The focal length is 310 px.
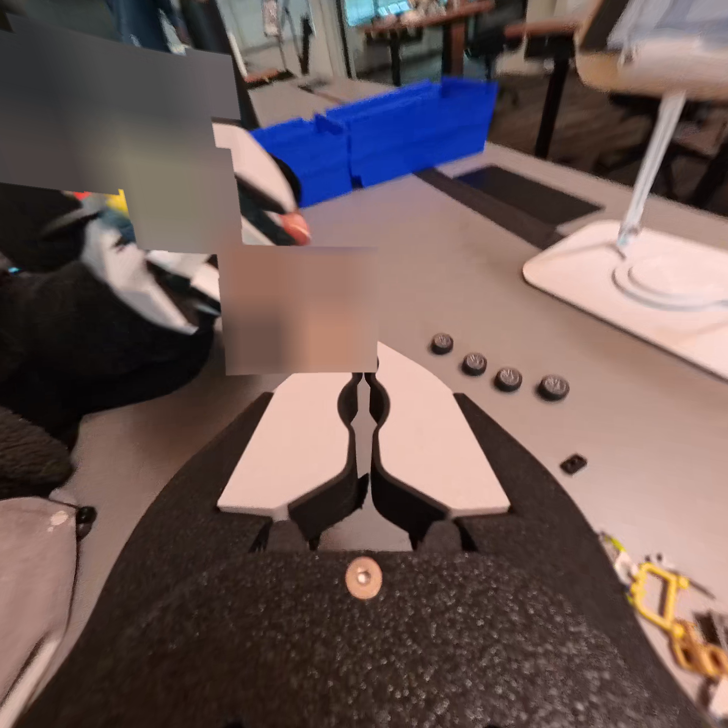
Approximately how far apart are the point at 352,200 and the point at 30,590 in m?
0.619

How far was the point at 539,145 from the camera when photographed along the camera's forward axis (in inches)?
80.60

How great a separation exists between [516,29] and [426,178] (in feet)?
6.166

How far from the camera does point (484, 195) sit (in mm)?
500

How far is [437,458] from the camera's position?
0.245 feet

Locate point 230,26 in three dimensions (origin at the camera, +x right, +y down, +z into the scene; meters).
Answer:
(-1.835, -4.648, 4.205)

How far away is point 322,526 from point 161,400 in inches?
12.40

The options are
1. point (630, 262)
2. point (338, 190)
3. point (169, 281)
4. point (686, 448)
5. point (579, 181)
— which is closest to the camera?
point (169, 281)

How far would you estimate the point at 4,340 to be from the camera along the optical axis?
0.247m

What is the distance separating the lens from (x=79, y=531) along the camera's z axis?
0.233 m

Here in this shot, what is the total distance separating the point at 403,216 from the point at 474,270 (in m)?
0.191

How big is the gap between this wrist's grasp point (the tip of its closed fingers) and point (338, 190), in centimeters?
55.5

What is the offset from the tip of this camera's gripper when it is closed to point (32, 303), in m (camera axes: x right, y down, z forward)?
(-0.284, -0.043, 0.117)

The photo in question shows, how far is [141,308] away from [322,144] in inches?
20.78

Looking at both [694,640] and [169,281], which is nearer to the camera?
[169,281]

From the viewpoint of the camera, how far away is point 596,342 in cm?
27.9

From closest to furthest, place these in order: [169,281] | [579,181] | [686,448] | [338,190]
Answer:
[169,281] < [686,448] < [579,181] < [338,190]

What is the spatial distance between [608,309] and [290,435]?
13.44 inches

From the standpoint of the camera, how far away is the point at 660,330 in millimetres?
271

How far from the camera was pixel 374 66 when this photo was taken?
4369mm

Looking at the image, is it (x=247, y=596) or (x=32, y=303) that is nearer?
(x=247, y=596)

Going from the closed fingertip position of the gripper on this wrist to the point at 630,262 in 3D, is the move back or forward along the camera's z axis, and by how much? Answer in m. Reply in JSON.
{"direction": "forward", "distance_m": 0.184}

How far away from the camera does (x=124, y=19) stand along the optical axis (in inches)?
76.62

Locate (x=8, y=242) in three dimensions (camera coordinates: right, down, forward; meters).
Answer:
(-0.815, -0.280, 0.701)

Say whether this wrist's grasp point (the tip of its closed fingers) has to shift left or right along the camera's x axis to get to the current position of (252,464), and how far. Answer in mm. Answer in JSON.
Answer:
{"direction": "left", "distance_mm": 27}

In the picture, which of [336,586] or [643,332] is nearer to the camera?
[336,586]

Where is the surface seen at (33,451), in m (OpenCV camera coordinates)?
(-0.257, 0.068, 0.237)
